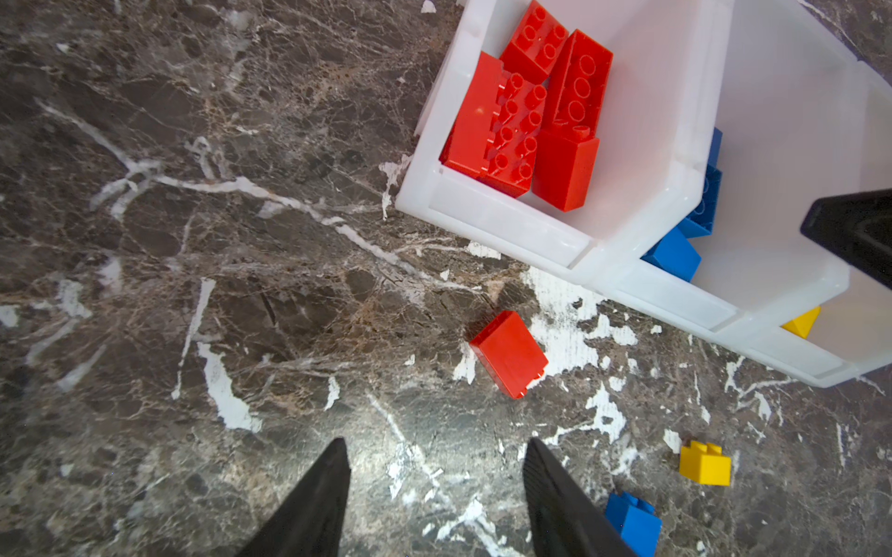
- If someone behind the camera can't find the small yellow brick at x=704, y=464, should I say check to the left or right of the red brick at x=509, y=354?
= right
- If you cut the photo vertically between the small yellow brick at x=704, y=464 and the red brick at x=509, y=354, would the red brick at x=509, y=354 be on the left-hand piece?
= yes
